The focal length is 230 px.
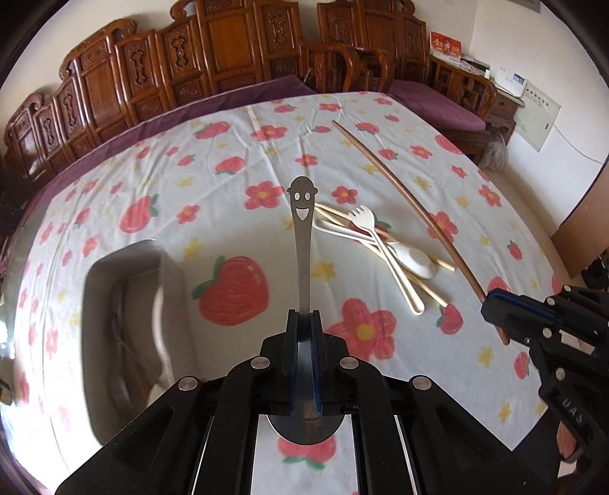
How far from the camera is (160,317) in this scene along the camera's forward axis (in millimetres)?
162

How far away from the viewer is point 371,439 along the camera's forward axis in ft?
0.15

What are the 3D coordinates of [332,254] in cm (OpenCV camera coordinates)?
(3.1, -0.5, 25.3)

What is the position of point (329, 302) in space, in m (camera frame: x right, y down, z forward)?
(0.024, 0.043, 0.225)

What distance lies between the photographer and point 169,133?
437 millimetres

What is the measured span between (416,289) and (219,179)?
1.008 feet

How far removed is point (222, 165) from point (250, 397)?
364 mm

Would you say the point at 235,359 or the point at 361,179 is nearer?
the point at 235,359

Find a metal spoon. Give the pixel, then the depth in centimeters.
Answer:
(302,236), 14.6 centimeters

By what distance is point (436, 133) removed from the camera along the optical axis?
416 millimetres

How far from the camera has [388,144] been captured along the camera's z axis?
1.223 ft

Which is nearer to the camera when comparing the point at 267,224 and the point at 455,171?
the point at 267,224

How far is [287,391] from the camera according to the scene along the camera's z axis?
0.07 metres

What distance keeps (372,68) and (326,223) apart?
2.594 feet

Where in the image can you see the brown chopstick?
(401, 189)

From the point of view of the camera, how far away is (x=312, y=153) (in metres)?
0.35

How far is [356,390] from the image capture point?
0.07m

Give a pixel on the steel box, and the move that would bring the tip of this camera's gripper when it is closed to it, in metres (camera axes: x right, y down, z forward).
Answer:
(126, 305), offset (-0.215, 0.021, 0.089)

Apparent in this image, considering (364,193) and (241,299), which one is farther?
(364,193)

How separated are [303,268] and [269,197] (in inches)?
7.43
